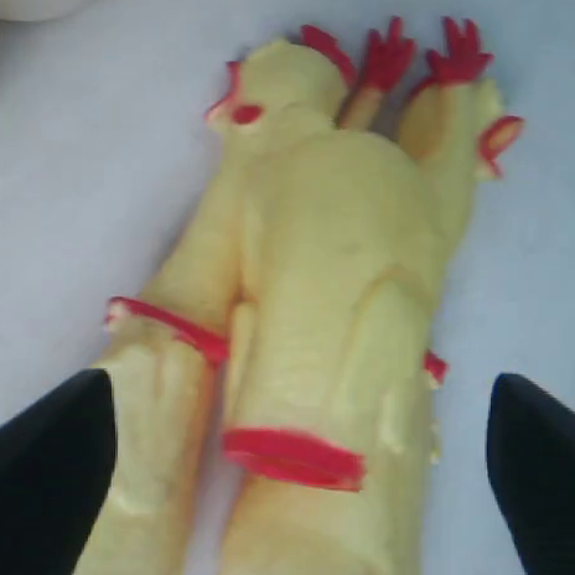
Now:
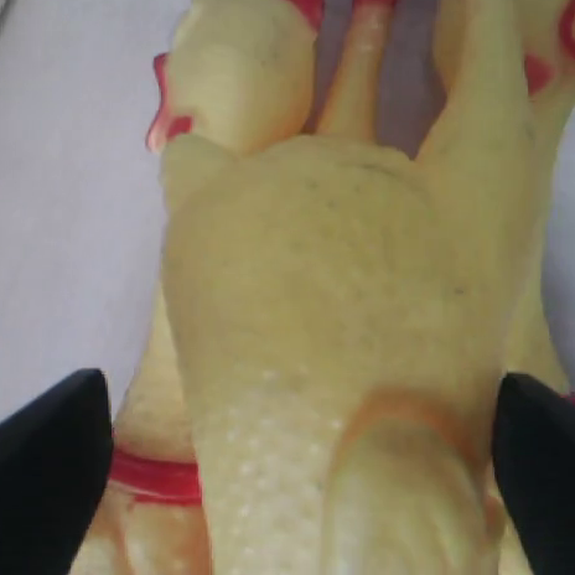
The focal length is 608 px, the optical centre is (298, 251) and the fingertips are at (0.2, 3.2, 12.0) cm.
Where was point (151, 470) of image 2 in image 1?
[185, 323]
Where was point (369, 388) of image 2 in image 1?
[393, 261]
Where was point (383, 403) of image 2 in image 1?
[398, 271]
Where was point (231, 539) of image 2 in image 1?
[283, 334]
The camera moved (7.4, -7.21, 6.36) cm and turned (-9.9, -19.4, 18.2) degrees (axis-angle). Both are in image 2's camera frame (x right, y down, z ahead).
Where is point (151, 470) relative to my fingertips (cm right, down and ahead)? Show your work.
Match in image 1: (185, 323)
Lens distortion: small
With the camera's turn undone = (185, 323) rotated by (9.9, 19.4, -18.2) degrees = (401, 217)
Parallax in y = 217 − 470 = -253 px
Pixels from centre = 217 − 251 = -34 px
Depth = (focal length × move down − pixels from centre × move ahead) / parallax = (608 × (-7.21) − (-34) × 6.36) / (-253) = (-4383.68 − (-216.24)) / (-253) = -4167.44 / (-253) = 16.5 cm
Right of the camera = (x − centre x) × depth / focal length = (151 − 298) × 16.5 / 608 = -4.0 cm
Down from the camera = (y − centre y) × depth / focal length = (470 − 251) × 16.5 / 608 = 5.9 cm
From the fingertips = (right, down, depth) − fingertips = (-4.0, 5.9, 16.5) − (0.2, 3.2, 12.0) = (-4.2, 2.7, 4.5) cm
Between the fingers? no
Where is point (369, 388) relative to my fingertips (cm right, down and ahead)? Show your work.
Match in image 1: (393, 261)
Lens distortion: small
With the camera's turn undone = (393, 261) rotated by (9.9, 19.4, -18.2) degrees = (606, 80)
Parallax in y = 80 − 388 = -308 px
Pixels from centre = 80 − 251 = -171 px
Depth = (focal length × move down − pixels from centre × move ahead) / parallax = (608 × (-7.21) − (-171) × 6.36) / (-308) = (-4383.68 − (-1087.56)) / (-308) = -3296.12 / (-308) = 10.7 cm
Right of the camera = (x − centre x) × depth / focal length = (369 − 298) × 10.7 / 608 = 1.2 cm
Down from the camera = (y − centre y) × depth / focal length = (388 − 251) × 10.7 / 608 = 2.4 cm
From the fingertips = (right, down, depth) − fingertips = (1.2, 2.4, 10.7) − (0.2, 3.2, 12.0) = (1.0, -0.8, -1.3) cm
Between the fingers? maybe
